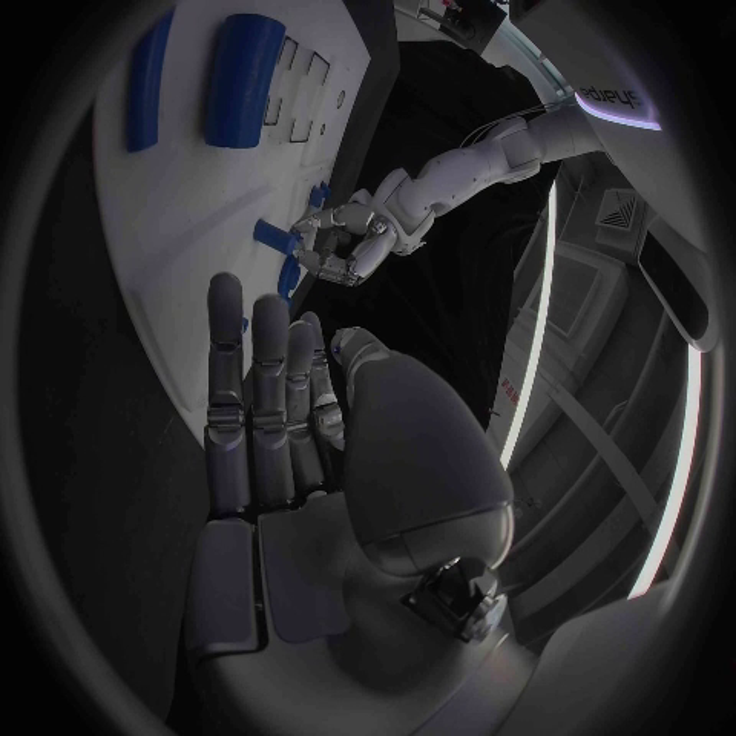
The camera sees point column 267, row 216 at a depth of 164 mm.
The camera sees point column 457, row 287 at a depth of 896 mm.
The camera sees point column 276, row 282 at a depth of 293 mm.
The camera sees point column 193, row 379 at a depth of 132 mm.
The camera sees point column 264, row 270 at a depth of 212 mm.
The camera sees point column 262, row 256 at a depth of 192 mm.
